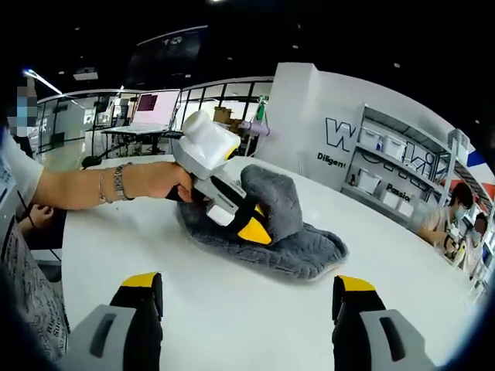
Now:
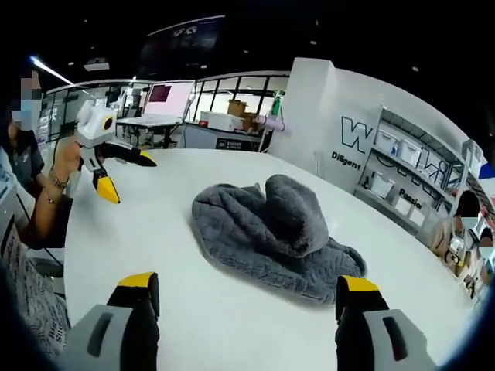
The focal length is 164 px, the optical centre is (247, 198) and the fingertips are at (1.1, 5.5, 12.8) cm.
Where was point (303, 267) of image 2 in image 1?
[278, 246]
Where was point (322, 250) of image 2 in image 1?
[298, 232]
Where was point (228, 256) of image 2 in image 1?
[213, 242]
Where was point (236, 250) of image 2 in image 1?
[219, 236]
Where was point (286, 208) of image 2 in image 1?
[260, 197]
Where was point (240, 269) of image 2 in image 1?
[221, 250]
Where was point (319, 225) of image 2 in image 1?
[294, 210]
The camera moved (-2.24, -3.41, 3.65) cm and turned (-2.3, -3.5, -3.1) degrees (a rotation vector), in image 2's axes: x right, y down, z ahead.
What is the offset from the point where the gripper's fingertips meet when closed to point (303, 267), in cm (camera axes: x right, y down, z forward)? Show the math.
Match in image 1: (278, 246)
Lens distortion: too large to triangulate
Depth by eye ≈ 24.0 cm
Right of the camera ≈ 9.2 cm
Down from the camera ≈ 11.4 cm
From the fingertips = (right, down, depth) − fingertips = (9.2, 11.4, 24.0) − (1.1, 5.5, 12.8) = (8.1, 5.9, 11.2) cm
Between the fingers? no
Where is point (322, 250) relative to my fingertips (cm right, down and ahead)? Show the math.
Match in image 1: (298, 232)
Lens distortion: too large to triangulate
Depth by eye ≈ 28.8 cm
Right of the camera ≈ 14.7 cm
Down from the camera ≈ 10.2 cm
From the fingertips = (right, down, depth) − fingertips = (14.7, 10.2, 28.8) − (1.1, 5.5, 12.8) = (13.6, 4.7, 16.0) cm
Between the fingers? no
